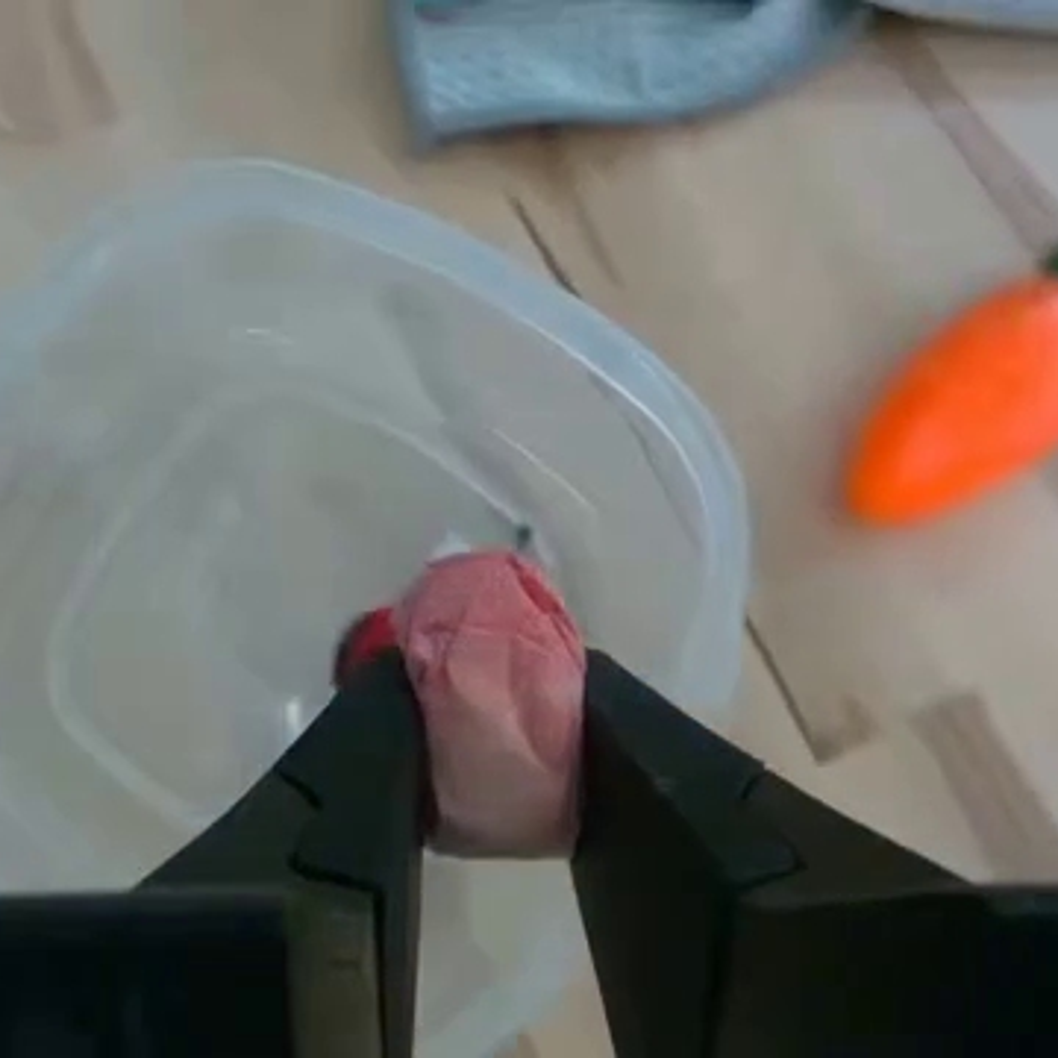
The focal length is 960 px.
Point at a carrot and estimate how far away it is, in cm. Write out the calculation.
Location: (1000, 386)
Opposite edges: (959, 319), (1056, 444)
Size in pixels = √((1056 − 959)² + (444 − 319)²) = 158 px
Real size ≈ 3.6 cm
Depth = focal length × real size / size in pixels = 960 × 3.6 / 158 = 21.9 cm
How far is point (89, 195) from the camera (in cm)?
26.6
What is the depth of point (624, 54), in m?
0.27
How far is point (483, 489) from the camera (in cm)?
24.2
